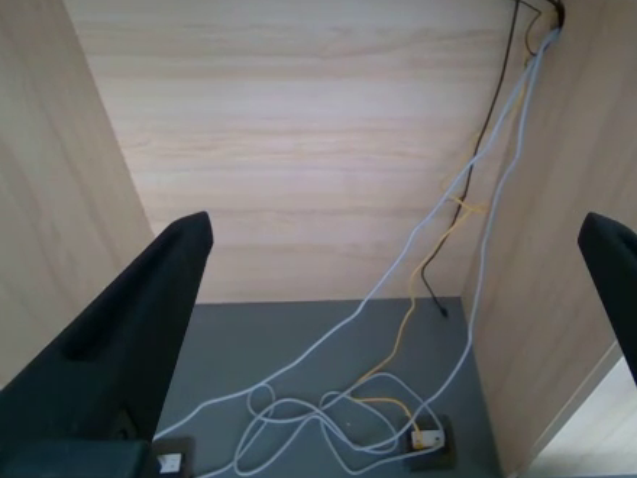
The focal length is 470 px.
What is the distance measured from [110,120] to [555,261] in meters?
0.79

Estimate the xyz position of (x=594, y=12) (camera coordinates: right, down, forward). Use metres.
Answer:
(0.370, -0.305, 0.651)

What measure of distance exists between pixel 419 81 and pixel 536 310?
1.455 ft

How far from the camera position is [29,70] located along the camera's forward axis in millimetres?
704

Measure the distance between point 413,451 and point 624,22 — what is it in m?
0.86

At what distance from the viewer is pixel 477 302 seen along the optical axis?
3.736 ft

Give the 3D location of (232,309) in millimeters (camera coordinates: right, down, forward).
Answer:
(-214, 182, 1266)

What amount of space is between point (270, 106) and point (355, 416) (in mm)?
668

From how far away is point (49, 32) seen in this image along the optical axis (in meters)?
0.75

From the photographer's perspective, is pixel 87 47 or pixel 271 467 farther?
pixel 271 467

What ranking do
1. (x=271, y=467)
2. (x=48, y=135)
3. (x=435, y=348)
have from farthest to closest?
1. (x=435, y=348)
2. (x=271, y=467)
3. (x=48, y=135)

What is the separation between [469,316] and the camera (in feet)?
3.90

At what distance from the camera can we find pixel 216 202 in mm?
1047

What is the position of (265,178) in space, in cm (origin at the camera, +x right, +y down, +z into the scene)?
(-10.4, -11.4, 100.5)

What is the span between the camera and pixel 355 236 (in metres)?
1.12

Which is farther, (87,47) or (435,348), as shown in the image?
(435,348)

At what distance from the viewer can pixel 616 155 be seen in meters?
0.60

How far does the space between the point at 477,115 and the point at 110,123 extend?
65.1 cm

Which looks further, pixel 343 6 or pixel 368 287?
pixel 368 287

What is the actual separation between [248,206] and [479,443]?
2.312 feet

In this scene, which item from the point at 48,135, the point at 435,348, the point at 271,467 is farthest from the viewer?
the point at 435,348

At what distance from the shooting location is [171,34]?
0.81m

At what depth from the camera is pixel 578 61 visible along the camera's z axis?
2.256 feet
